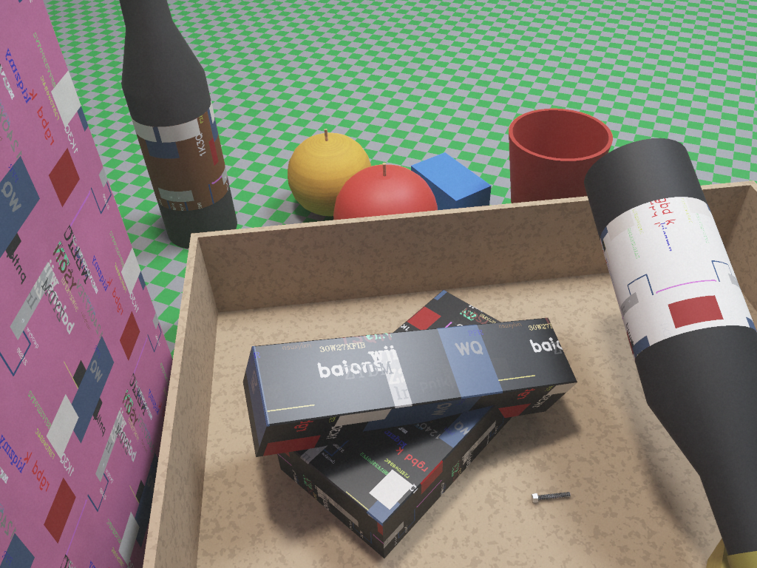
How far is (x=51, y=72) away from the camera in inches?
10.01

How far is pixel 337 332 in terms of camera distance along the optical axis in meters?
0.485

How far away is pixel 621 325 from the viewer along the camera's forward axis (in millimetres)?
482

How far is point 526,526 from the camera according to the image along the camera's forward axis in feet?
1.221

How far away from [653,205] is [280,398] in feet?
0.723

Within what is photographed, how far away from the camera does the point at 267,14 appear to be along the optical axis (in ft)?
3.083

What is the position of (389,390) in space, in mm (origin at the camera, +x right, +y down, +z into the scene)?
(6, 56, 355)

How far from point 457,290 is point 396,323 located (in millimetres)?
58

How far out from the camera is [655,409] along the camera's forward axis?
0.340m

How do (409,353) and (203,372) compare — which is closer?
(409,353)

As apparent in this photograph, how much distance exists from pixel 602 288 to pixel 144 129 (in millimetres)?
361

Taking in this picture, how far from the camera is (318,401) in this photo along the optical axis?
340mm

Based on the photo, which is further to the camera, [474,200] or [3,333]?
[474,200]

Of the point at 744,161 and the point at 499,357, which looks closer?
the point at 499,357

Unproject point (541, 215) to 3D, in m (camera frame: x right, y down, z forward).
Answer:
(0.115, -0.048, 0.476)

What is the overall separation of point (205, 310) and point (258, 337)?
4.7 cm

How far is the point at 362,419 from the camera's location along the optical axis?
352 mm
